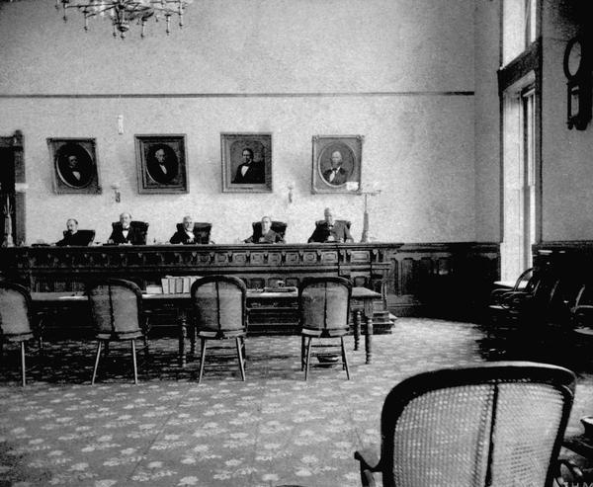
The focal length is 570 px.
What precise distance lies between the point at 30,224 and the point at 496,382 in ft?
34.9

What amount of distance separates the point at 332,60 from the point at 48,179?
5.75 m

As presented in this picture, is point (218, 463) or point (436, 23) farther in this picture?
point (436, 23)

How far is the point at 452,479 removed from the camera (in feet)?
5.27

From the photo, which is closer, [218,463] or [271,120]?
[218,463]

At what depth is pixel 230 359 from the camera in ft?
21.1

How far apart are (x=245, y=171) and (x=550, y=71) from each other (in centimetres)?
539

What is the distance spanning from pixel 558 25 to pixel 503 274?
13.0 ft

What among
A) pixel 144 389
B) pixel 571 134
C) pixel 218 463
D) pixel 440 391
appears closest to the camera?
pixel 440 391

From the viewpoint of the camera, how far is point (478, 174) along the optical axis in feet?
34.5

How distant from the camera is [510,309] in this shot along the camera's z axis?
6547 millimetres

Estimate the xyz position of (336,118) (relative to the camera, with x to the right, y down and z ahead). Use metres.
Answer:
(0.75, -2.35, 10.68)

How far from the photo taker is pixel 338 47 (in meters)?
10.7

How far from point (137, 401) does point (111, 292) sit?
1.08 meters

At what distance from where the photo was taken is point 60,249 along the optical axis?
323 inches

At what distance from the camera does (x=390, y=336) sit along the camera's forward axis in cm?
808

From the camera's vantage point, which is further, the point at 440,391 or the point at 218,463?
the point at 218,463

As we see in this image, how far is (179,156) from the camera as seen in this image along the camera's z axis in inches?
419

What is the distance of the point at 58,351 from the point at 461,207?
7.30 meters

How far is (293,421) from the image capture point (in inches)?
166

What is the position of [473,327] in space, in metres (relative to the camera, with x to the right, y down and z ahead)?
(2.81, 1.33, 9.05)

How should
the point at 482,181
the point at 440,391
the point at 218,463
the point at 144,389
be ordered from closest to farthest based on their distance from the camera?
1. the point at 440,391
2. the point at 218,463
3. the point at 144,389
4. the point at 482,181

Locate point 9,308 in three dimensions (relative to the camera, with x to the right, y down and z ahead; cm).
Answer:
(-273, 62, 543)
